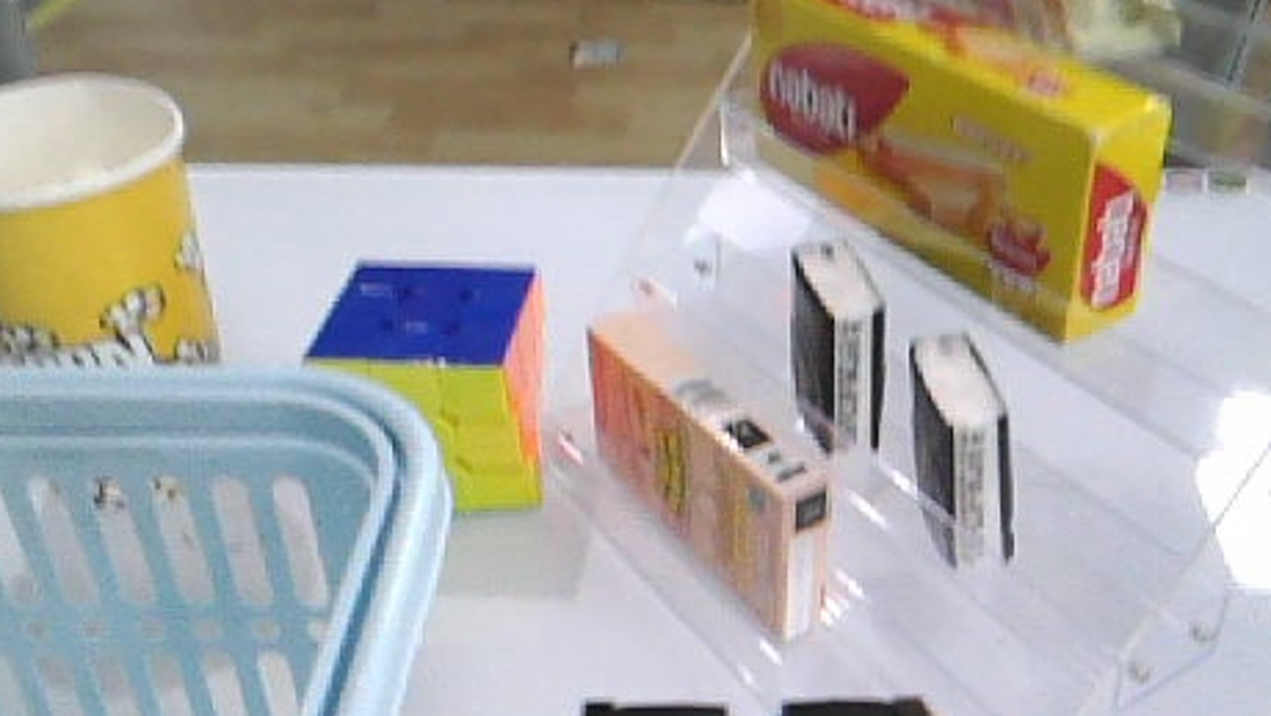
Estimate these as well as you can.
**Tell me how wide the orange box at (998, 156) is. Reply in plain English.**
A gripper closing on the orange box at (998, 156) needs an opening of about 9.0 cm.

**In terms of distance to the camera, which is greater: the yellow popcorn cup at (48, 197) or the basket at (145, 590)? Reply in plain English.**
Between the yellow popcorn cup at (48, 197) and the basket at (145, 590), the more distant from the lens is the yellow popcorn cup.

